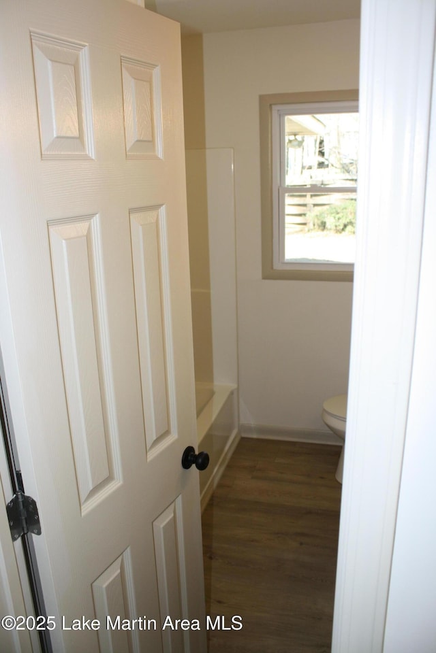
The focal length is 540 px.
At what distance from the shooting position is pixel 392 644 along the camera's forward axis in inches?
34.4

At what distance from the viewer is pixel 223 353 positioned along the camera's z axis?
371 centimetres

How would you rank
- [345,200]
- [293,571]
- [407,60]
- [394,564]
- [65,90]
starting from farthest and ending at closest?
1. [345,200]
2. [293,571]
3. [65,90]
4. [394,564]
5. [407,60]

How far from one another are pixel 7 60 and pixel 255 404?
9.98 feet

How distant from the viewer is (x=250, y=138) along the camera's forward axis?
3.33 meters

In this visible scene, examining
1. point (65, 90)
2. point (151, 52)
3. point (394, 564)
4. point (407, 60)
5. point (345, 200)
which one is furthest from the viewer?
point (345, 200)

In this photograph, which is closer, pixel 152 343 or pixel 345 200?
pixel 152 343

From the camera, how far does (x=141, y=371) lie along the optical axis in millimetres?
1463

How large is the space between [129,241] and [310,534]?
207 cm

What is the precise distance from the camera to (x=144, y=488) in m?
1.50

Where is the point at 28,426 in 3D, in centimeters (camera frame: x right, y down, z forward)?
(-38, 20, 108)

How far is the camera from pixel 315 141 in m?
3.36

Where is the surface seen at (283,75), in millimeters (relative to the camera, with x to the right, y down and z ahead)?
(382, -1479, 3191)

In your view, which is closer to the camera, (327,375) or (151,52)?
(151,52)

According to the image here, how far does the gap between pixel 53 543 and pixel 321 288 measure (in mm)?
2572

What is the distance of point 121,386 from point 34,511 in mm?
358

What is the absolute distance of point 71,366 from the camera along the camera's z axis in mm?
1185

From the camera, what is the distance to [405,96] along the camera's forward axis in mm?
691

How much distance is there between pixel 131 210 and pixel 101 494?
2.31 feet

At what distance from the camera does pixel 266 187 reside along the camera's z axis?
3.37m

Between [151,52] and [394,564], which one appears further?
[151,52]

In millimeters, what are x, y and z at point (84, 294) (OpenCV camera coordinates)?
(-295, -70, 1204)

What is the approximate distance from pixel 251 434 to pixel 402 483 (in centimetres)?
306
